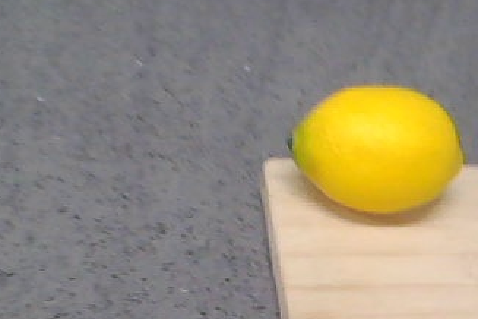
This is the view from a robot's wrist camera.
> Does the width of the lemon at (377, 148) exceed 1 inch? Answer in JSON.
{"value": true}
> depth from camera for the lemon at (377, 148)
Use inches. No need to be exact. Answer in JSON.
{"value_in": 14}
